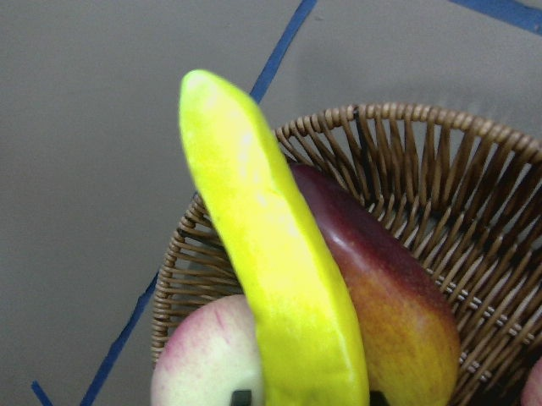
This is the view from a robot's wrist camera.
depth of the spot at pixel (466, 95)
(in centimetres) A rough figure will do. approx. 19 cm
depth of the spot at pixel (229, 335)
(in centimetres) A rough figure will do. approx. 14 cm
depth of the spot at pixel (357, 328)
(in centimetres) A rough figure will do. approx. 12 cm
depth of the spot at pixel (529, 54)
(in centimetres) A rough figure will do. approx. 18 cm
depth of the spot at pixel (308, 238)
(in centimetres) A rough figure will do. approx. 12 cm
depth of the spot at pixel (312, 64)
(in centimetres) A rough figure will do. approx. 23 cm
